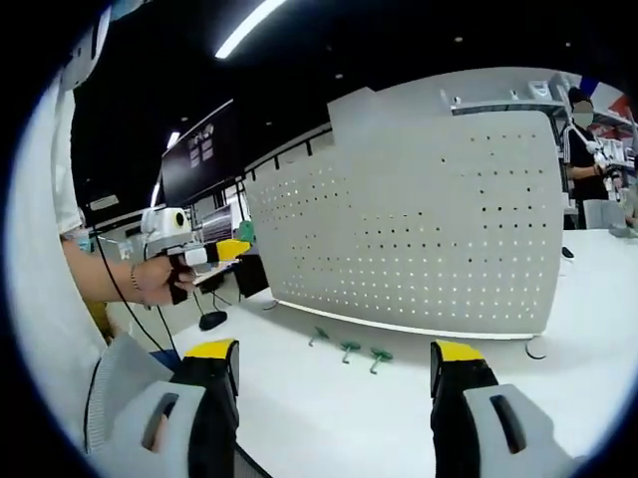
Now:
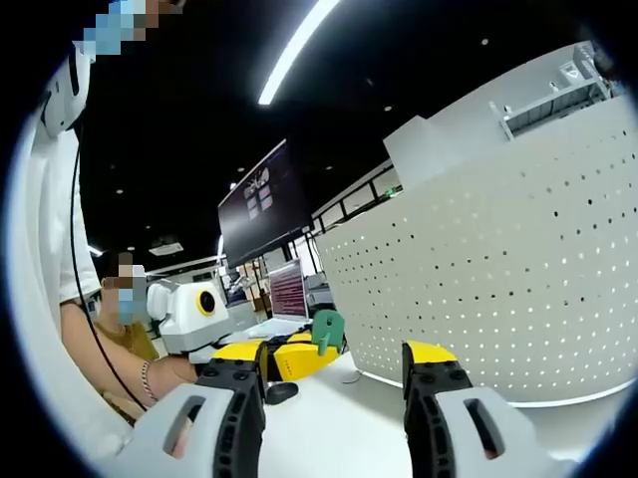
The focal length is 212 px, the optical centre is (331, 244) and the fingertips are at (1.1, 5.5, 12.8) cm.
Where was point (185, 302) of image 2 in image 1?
[168, 218]
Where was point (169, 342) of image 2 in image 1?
[153, 247]
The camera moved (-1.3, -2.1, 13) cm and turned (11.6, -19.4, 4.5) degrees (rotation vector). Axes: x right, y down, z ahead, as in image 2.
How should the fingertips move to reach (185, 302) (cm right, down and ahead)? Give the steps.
Match in image 1: (168, 218)
Lens distortion: too large to triangulate
Estimated depth ≈ 15.7 cm
Right of the camera ≈ -13.5 cm
Down from the camera ≈ 5.3 cm
Offset = (right, down, depth) - fingertips = (-13.5, 5.3, 15.7) - (1.1, 5.5, 12.8) = (-14.6, -0.2, 2.9) cm
Would closing now pinch that exact spot? no
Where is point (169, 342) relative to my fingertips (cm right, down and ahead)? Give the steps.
Match in image 1: (153, 247)
Lens distortion: too large to triangulate
Estimated depth ≈ 14.2 cm
Right of the camera ≈ -15.4 cm
Down from the camera ≈ 9.3 cm
Offset = (right, down, depth) - fingertips = (-15.4, 9.3, 14.2) - (1.1, 5.5, 12.8) = (-16.5, 3.8, 1.4) cm
Would closing now pinch that exact spot? no
